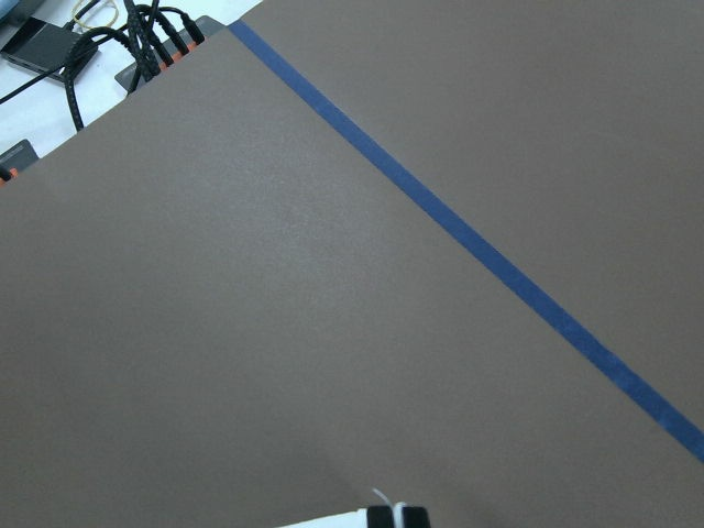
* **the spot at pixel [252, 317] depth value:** 9.5 inches
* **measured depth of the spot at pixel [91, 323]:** 9.6 inches
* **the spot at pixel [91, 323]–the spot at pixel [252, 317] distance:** 3.1 inches
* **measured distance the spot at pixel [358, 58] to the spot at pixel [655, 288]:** 7.8 inches
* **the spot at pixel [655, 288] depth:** 9.2 inches
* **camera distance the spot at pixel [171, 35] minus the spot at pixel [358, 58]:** 3.3 inches
